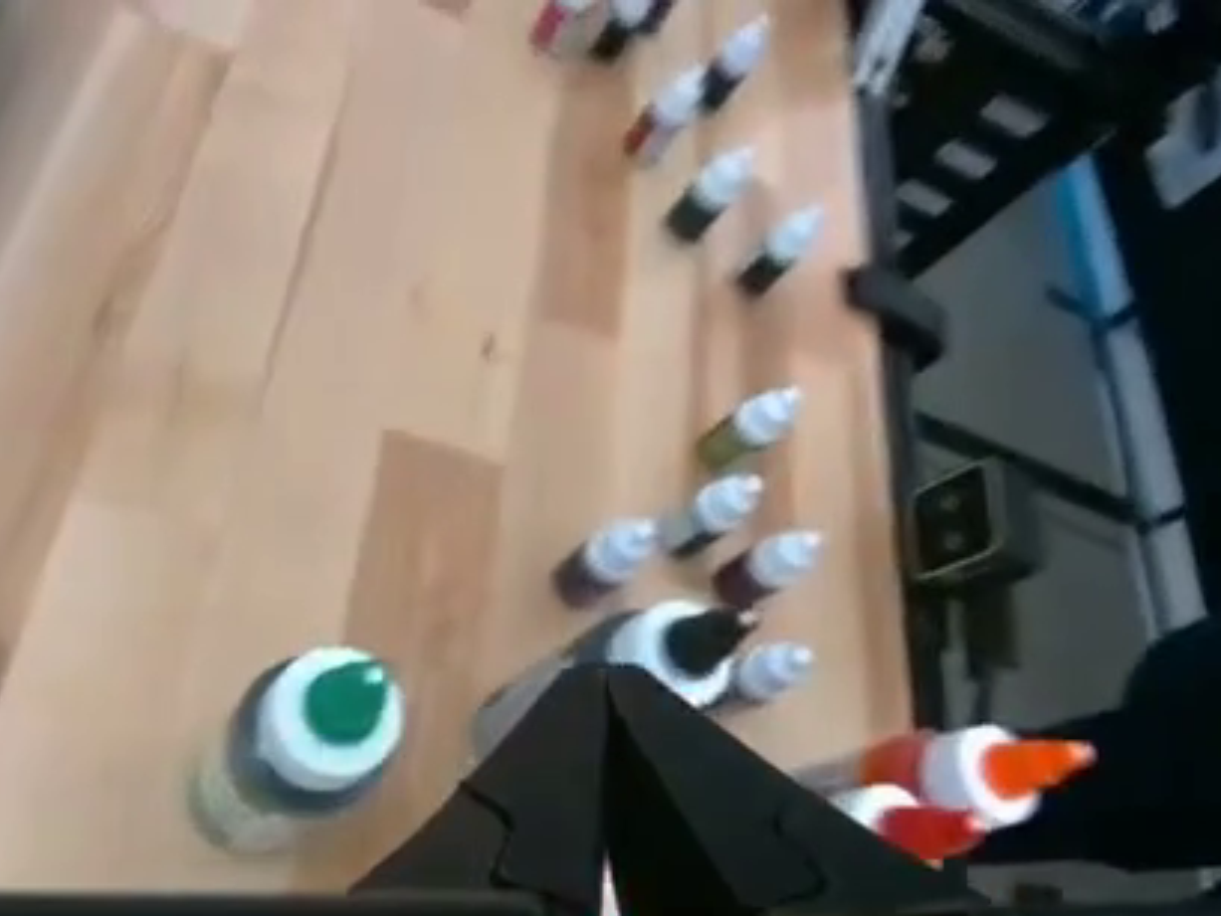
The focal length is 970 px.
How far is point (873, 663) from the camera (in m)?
0.393
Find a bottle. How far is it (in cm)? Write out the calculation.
Pixel: (311, 744)
Edge pixels: (237, 714), (364, 793)
Span in pixels = sqrt((364 - 237)^2 + (793 - 714)^2) = 150 px
Real span ≈ 3.2 cm
Depth = focal length * real span / span in pixels = 970 * 3.2 / 150 = 20.7 cm
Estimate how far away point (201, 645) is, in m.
0.284
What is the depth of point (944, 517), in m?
0.402
